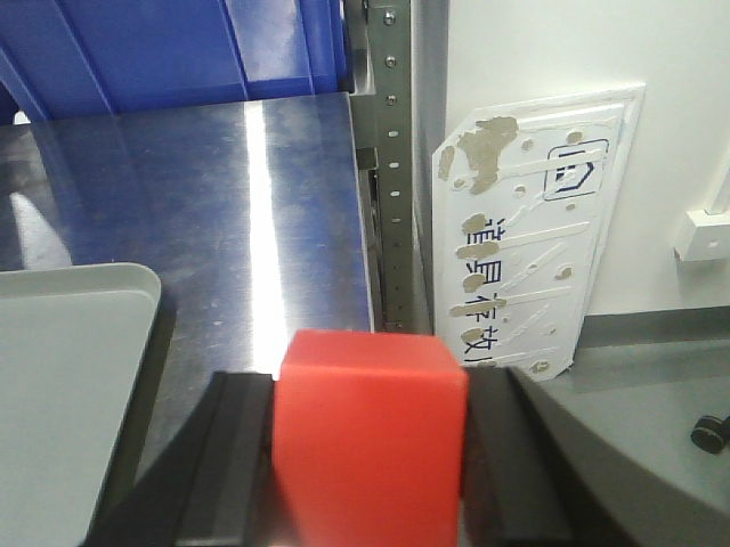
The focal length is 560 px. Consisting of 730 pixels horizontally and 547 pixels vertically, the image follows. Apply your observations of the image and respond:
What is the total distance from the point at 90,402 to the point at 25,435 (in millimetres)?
34

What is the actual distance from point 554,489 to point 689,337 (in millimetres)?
1288

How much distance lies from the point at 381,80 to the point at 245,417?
25.01 inches

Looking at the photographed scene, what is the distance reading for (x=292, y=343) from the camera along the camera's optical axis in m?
0.104

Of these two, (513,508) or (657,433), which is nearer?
(513,508)

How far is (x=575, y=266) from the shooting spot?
3.253ft

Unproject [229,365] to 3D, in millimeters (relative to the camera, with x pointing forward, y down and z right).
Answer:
(320, 63, -76)

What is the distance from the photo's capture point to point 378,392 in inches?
3.65

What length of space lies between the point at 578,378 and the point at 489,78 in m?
0.694

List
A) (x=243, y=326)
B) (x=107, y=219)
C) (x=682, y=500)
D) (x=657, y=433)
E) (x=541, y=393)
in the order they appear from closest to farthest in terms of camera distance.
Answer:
(x=682, y=500) → (x=541, y=393) → (x=243, y=326) → (x=107, y=219) → (x=657, y=433)

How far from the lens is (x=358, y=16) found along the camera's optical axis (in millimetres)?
637

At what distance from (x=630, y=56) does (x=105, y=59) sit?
651 mm

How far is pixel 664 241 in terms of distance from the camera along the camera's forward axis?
3.289 feet

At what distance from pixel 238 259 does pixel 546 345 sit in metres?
0.874

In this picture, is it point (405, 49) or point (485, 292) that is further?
point (485, 292)

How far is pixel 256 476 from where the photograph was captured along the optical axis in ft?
0.264

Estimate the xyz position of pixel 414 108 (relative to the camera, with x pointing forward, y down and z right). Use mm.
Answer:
(928, -238, 82)

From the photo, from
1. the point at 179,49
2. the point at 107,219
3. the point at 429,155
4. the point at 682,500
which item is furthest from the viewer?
the point at 429,155

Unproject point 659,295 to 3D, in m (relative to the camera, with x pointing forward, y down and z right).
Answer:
(1.099, 0.081, 0.569)

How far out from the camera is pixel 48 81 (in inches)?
20.87

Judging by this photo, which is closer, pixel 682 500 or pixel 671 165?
pixel 682 500

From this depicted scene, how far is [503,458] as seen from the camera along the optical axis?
0.085 m

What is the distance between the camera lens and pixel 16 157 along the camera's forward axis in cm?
50.5
